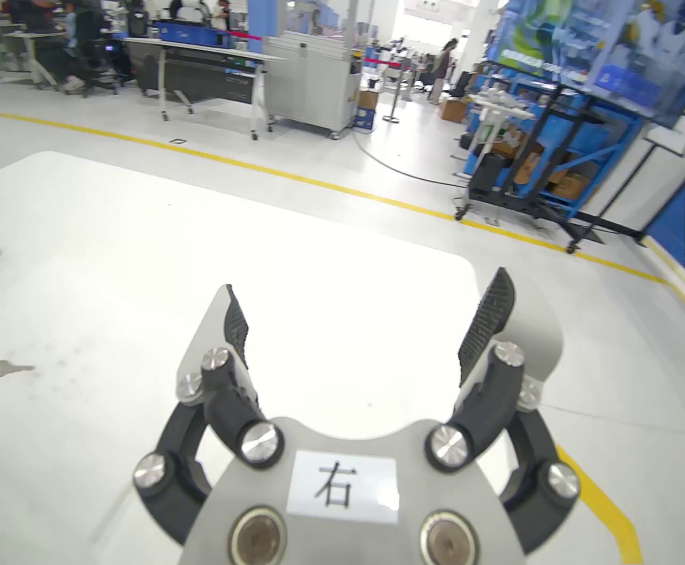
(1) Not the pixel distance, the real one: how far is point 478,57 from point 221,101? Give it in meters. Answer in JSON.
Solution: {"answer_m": 5.17}
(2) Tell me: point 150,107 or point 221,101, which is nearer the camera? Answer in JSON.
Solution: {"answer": "point 150,107"}
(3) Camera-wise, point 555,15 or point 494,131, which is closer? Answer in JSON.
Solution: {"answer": "point 555,15"}
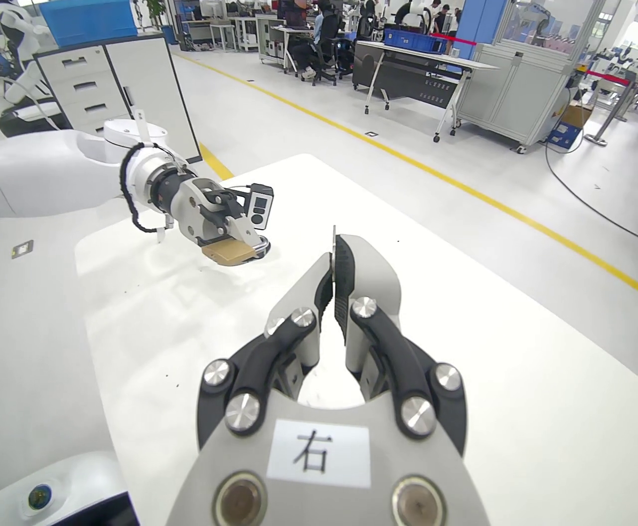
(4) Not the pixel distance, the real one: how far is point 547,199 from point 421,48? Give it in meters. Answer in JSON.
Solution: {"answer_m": 1.93}
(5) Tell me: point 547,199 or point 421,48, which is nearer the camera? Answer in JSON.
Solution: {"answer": "point 547,199"}
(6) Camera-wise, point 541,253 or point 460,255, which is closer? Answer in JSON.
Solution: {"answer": "point 460,255"}
